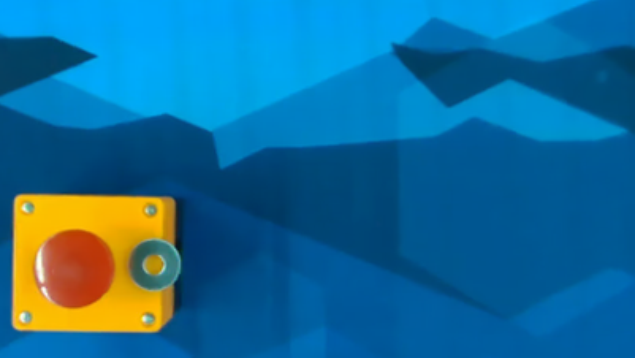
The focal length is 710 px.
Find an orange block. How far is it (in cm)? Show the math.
Pixel: (97, 255)
Edge pixels: (13, 263), (181, 263)
Size in the image = 181 - 13 = 168 px
Real size ~ 8.9 cm
Depth = focal length * real size / size in the image = 710 * 8.9 / 168 = 37.6 cm
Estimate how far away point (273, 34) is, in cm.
44.5
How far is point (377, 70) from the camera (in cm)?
44.6
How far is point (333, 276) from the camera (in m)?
0.45
